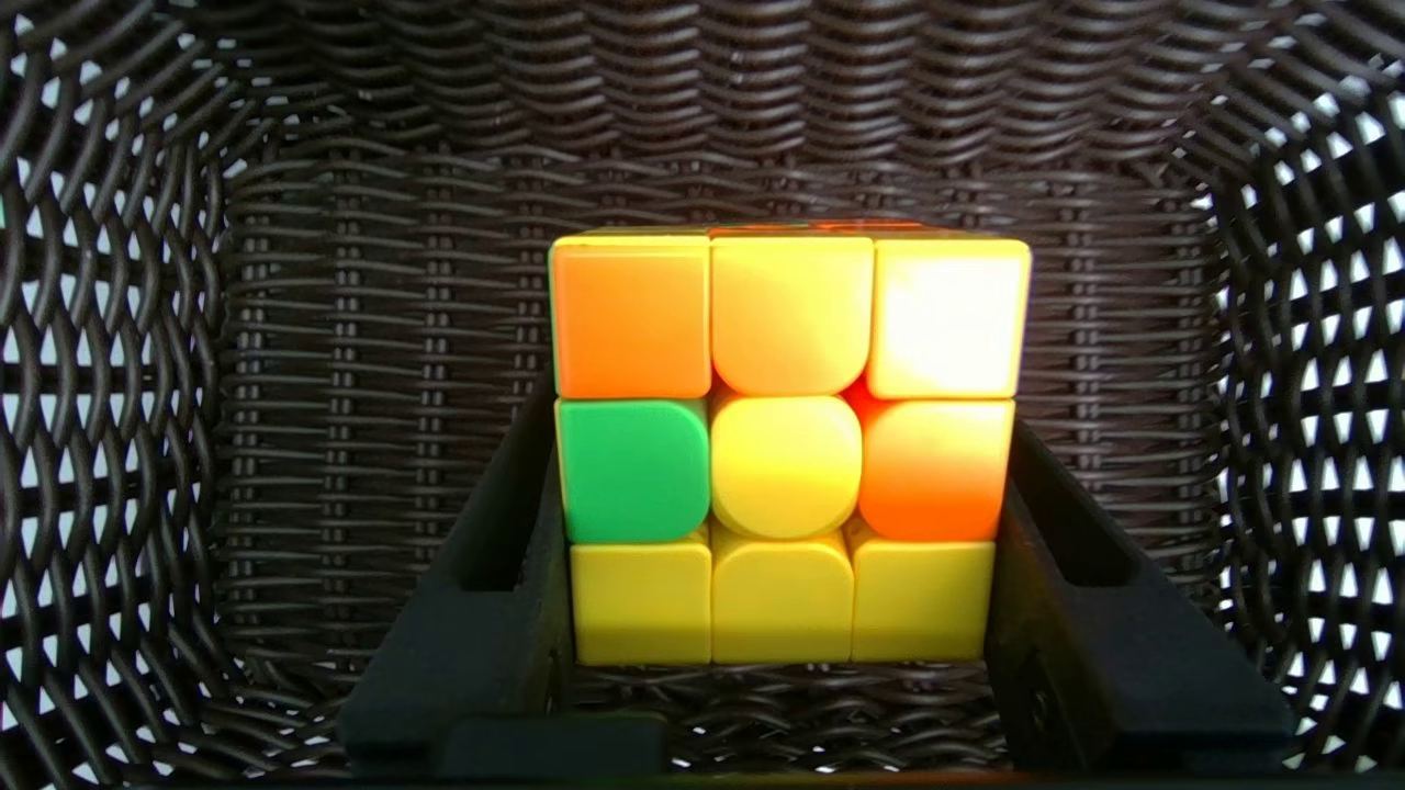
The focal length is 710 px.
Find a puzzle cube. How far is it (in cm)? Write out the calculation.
Pixel: (785, 466)
Edge pixels: (711, 467), (861, 467)
Size in pixels = 861 - 711 = 150 px
Actual size: about 2.0 cm
Distance = focal length * actual size / size in pixels = 710 * 2.0 / 150 = 9.5 cm
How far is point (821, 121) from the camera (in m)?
0.15
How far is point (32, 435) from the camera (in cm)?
12.3
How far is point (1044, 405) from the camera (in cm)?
16.4
